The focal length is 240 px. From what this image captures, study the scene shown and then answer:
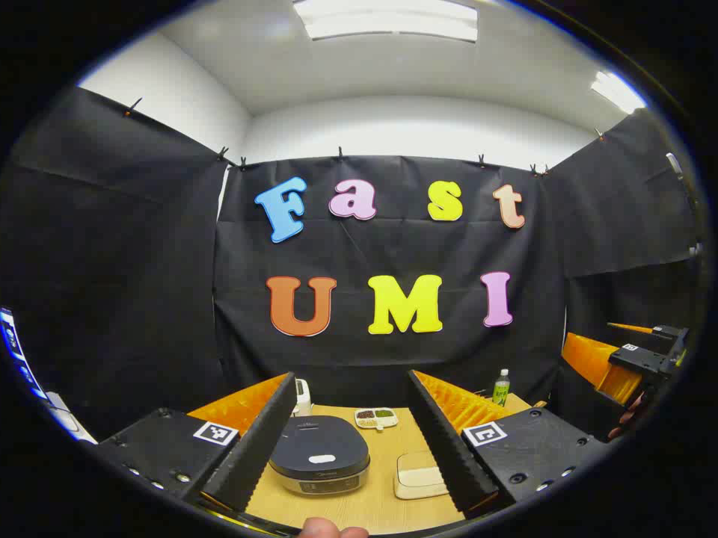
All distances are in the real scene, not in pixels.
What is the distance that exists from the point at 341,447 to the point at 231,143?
7.521 ft

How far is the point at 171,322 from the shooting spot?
74.5 cm

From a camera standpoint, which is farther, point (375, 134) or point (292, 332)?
point (375, 134)

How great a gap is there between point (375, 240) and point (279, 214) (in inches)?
18.98

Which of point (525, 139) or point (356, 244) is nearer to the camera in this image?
point (356, 244)

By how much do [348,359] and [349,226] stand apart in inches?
26.75

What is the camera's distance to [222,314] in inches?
38.88

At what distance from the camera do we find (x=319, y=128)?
66.70 inches

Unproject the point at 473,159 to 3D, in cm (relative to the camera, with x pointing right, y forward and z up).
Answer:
(64.3, 110.1, 70.4)

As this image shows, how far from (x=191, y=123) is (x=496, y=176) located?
211.0 cm

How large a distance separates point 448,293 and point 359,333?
45.1 cm

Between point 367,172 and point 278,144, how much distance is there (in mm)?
1140

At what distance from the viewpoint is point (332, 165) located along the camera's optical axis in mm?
1121

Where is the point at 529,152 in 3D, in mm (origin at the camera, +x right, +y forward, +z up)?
(1307, 1266, 1025)

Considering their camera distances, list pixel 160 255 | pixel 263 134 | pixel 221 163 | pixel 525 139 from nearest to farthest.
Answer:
pixel 160 255 < pixel 221 163 < pixel 525 139 < pixel 263 134

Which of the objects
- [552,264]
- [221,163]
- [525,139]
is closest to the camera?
[552,264]

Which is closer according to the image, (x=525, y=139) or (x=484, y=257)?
(x=484, y=257)

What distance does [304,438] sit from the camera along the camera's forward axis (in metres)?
0.367

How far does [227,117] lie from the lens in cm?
145.7

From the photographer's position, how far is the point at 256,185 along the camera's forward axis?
1102mm

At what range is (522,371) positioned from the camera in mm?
822

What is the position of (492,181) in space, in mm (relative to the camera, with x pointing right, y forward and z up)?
(710, 1053, 532)

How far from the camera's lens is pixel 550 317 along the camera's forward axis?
83.8 cm
